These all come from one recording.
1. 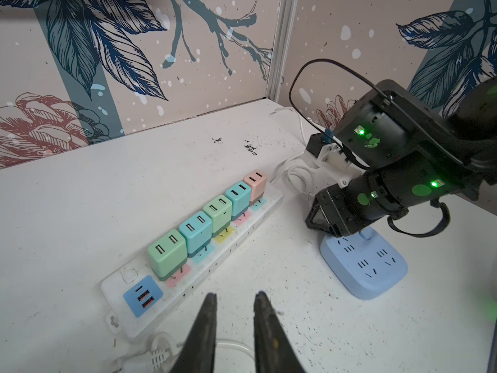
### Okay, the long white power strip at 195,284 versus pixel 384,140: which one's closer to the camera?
pixel 384,140

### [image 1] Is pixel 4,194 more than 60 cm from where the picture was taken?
no

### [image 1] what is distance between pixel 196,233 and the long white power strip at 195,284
6.5 cm

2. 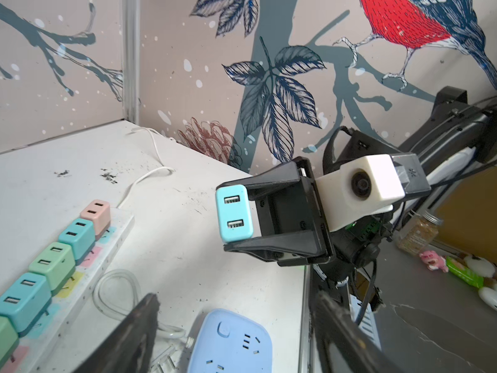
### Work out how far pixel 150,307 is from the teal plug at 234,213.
8.6 cm

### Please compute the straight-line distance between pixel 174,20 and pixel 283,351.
79.2 cm

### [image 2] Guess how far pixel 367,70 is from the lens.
53.1 cm

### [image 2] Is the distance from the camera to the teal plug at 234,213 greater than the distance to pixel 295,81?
no

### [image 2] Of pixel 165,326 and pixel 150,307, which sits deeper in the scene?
pixel 165,326

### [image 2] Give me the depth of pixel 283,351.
31.2 cm

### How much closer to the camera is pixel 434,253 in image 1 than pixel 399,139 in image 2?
20.6 cm

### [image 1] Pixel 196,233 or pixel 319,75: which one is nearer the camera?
pixel 196,233

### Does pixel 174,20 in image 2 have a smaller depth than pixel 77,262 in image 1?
no

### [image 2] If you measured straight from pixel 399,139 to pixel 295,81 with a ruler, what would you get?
31.3 cm

